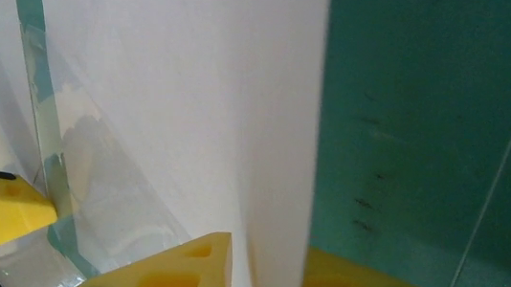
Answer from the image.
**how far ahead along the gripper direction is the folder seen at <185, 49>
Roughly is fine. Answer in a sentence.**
In the gripper's forward direction, the gap from the tips to the folder seen at <185, 49> measures 0.06 m.

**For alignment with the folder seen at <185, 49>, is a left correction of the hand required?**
Yes

